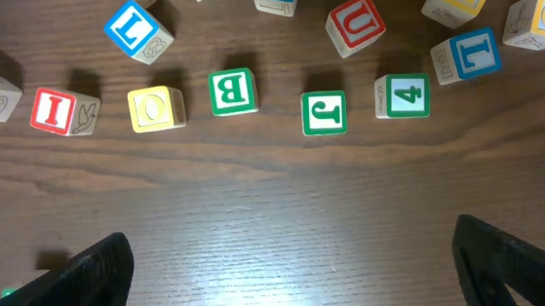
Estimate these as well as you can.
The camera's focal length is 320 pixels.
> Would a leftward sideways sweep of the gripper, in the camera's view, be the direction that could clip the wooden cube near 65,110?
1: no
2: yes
2
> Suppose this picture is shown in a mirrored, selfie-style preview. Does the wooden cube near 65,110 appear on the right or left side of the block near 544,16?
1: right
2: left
1
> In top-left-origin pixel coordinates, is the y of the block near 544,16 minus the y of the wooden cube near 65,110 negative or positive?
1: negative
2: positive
1
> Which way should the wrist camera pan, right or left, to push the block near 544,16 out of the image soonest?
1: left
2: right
1
